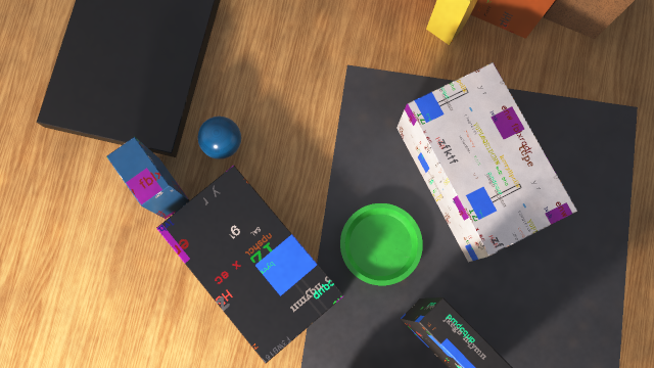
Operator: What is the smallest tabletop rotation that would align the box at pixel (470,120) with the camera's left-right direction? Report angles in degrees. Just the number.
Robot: 64
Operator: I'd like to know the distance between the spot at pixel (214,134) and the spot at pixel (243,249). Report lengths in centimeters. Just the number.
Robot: 11.6
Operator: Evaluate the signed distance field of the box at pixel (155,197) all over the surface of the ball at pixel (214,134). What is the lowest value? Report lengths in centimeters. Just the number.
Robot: 4.0
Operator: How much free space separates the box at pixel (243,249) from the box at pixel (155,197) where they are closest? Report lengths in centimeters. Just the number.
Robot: 1.1
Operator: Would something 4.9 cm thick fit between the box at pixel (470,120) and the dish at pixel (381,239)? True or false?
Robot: False.
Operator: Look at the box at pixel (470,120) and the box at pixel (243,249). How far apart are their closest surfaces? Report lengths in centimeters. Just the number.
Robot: 12.7
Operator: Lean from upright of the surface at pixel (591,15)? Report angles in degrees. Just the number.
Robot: 0
